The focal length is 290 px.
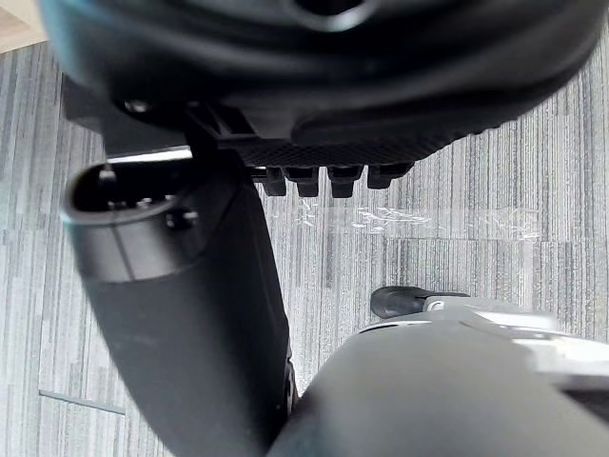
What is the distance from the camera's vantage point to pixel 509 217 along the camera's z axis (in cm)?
55.9

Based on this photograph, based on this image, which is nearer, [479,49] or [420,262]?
[479,49]

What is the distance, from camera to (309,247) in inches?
25.72

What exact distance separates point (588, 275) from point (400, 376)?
2.163ft

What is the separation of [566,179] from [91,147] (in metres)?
1.15

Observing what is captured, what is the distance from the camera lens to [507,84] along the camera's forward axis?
0.05m

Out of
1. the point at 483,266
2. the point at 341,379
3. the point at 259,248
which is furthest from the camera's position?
the point at 483,266

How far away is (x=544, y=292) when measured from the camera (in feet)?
1.77

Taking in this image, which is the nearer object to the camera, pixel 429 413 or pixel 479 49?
pixel 479 49

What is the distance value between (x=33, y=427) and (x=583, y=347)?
1.26m

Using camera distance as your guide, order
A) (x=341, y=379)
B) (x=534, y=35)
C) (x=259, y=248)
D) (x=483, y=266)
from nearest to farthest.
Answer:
(x=534, y=35)
(x=259, y=248)
(x=341, y=379)
(x=483, y=266)

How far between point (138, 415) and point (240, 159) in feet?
2.99

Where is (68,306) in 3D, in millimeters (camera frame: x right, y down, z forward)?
(-674, 208, 790)

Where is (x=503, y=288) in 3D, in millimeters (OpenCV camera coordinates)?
(375, 112, 556)

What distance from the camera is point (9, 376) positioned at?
830 millimetres

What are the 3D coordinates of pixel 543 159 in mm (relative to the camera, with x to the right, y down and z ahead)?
(451, -140, 553)

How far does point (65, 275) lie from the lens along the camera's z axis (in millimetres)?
802

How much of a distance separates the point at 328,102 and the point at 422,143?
34 mm

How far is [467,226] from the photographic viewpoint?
0.58 metres

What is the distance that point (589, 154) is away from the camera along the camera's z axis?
53.4 cm

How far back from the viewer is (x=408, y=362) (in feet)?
0.29

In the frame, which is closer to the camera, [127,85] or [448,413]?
[127,85]

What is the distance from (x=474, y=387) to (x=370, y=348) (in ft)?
0.11
